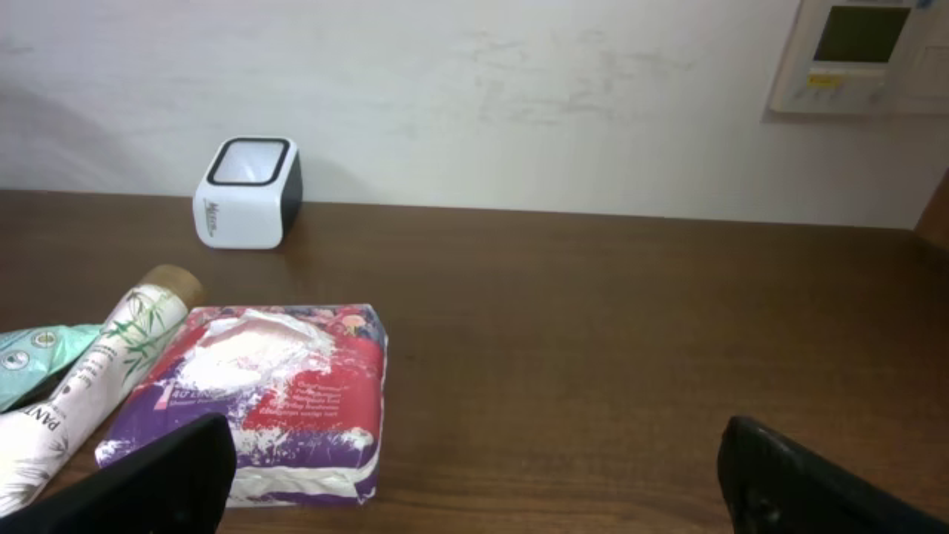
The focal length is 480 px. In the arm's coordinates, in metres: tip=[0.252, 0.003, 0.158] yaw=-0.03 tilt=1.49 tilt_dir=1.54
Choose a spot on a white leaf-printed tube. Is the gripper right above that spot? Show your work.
White leaf-printed tube: at (45, 430)
Spot straight below the gripper: below the image
Offset right in the image ~ -0.226 m
Offset up in the image ~ 0.113 m
Image right, in the arm's axes = (cos(yaw), sin(yaw)) = (cos(-0.03), sin(-0.03)) = (1.000, -0.030)
Image up, in the arm's axes = (-sin(yaw), cos(yaw)) = (0.030, 1.000)
Move = offset right * image right + offset up * image up = -0.226 * (1.000, -0.030) + 0.113 * (0.030, 1.000) = (-0.223, 0.120) m
Goal = tip + move = (0.252, 0.003) + (-0.223, 0.120) = (0.029, 0.123) m
Distance to move = sqrt((-0.223)**2 + 0.120**2) = 0.253 m
Lined up (within 0.02 m)? 0.253 >= 0.02, so no
